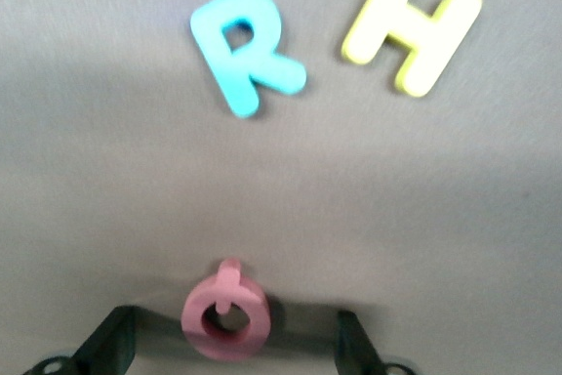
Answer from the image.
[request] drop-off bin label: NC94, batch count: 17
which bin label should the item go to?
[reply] It should go to the bin labelled NC94.
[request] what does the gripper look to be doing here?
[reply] Probably picking up or placing toy letters
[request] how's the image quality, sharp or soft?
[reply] A bit soft and grainy
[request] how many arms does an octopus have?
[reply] Eight
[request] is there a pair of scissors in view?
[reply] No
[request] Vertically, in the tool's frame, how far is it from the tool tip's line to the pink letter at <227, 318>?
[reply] Up by 1.4 cm
